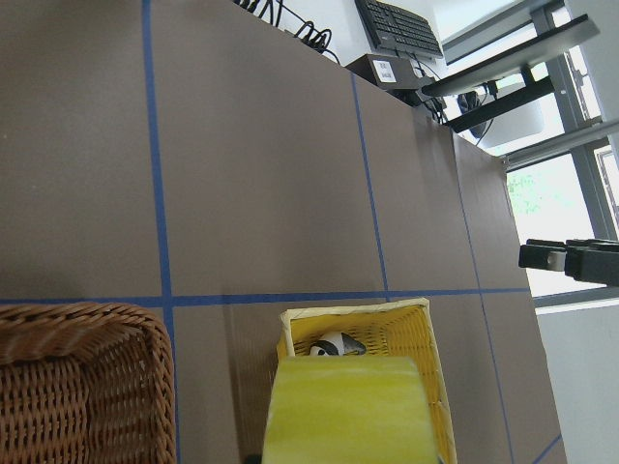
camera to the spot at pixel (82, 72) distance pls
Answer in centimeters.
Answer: Roughly 41.5 cm from the viewpoint.
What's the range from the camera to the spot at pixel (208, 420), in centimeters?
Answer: I'd estimate 42.7 cm.
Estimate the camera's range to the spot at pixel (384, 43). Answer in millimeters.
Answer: 1140 mm.
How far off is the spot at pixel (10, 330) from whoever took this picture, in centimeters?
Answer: The depth is 27.1 cm.
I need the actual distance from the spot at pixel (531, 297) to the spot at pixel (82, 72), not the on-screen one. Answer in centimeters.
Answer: Somewhere around 127.8 cm.
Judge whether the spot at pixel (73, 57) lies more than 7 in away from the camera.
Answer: yes
